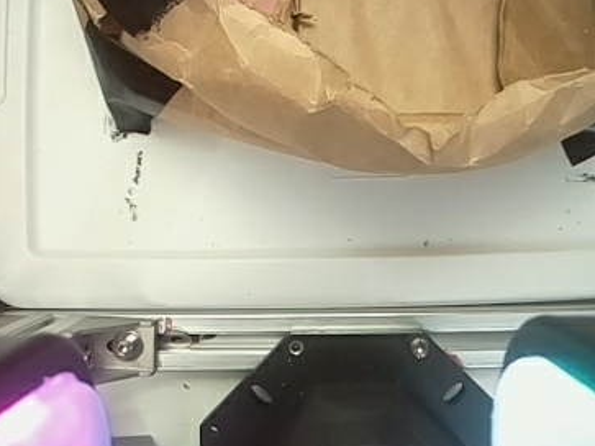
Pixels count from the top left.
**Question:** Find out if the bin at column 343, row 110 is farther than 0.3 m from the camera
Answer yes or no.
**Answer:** No.

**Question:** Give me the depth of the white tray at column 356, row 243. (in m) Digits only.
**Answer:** 0.282

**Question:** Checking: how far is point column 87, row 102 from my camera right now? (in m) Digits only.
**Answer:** 0.281

